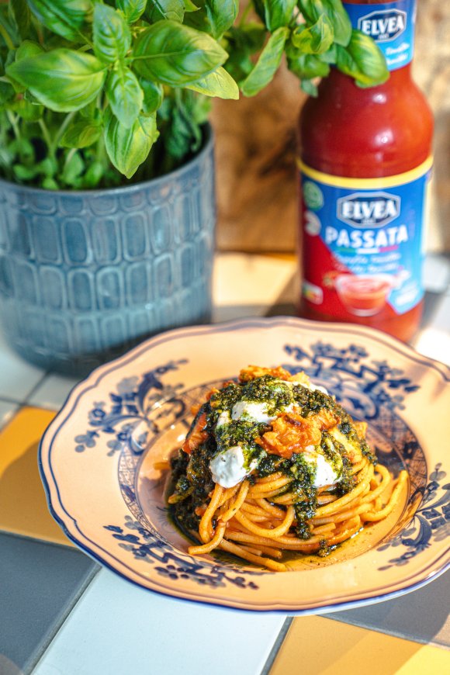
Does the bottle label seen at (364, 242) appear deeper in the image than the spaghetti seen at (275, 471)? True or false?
true
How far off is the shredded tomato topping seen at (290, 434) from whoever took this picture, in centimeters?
72.4 cm
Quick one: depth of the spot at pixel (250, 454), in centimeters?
72.5 cm
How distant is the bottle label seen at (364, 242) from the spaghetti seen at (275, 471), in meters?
0.209 m
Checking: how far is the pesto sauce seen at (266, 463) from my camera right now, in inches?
28.7 in
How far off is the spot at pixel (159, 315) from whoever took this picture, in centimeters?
88.1 cm
